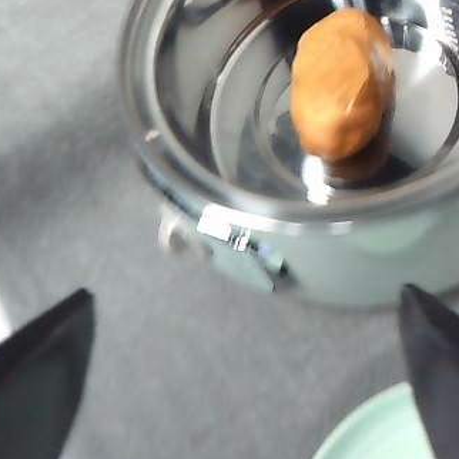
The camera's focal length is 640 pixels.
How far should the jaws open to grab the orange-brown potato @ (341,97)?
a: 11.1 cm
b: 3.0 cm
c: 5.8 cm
c: 5.8 cm
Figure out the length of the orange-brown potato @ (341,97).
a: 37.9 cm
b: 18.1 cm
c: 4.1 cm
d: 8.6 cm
d: 8.6 cm
